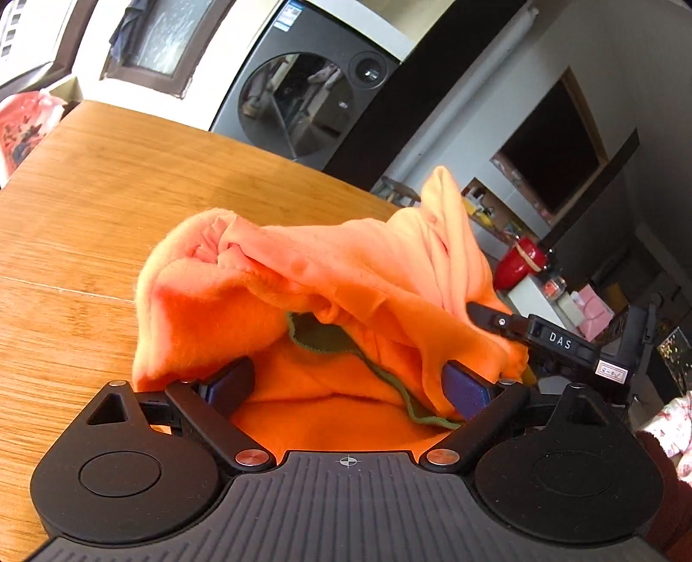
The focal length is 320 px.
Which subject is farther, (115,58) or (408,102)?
(408,102)

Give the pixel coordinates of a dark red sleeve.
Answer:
[668, 493]

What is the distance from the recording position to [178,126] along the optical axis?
0.29 metres

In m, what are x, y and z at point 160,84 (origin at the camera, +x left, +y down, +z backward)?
(0.809, -0.885, -1.031)

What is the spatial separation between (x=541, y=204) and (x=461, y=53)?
7.954ft

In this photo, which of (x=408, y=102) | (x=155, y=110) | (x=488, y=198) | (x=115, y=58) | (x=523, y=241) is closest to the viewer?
(x=115, y=58)

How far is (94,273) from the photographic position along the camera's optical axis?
0.423 feet

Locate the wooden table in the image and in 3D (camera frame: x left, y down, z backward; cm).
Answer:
(87, 225), at (15.4, -3.7, -14.4)

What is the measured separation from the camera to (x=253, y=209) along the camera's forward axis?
267 millimetres

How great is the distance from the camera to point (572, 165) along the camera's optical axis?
271.9 cm

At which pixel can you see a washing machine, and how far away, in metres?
(312, 100), 1.265 metres

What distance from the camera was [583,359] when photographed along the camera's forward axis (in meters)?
0.16

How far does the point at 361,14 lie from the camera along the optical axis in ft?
3.35

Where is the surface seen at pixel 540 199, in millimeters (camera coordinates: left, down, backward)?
(-2129, -958, -2988)

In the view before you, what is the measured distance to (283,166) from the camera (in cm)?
36.8

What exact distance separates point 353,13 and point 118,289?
1.46m

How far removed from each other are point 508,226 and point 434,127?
1930 millimetres

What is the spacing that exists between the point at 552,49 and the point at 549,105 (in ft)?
1.79

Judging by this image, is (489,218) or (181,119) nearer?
(181,119)

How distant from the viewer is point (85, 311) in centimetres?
11.4
